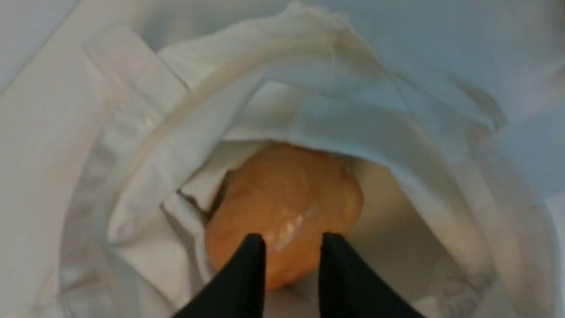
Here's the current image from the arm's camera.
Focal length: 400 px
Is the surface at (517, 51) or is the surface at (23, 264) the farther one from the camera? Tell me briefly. The surface at (23, 264), by depth.
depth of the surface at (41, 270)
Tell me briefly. Roughly 30.0 cm.
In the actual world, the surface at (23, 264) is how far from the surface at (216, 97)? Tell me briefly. About 22.3 cm, straight-line.
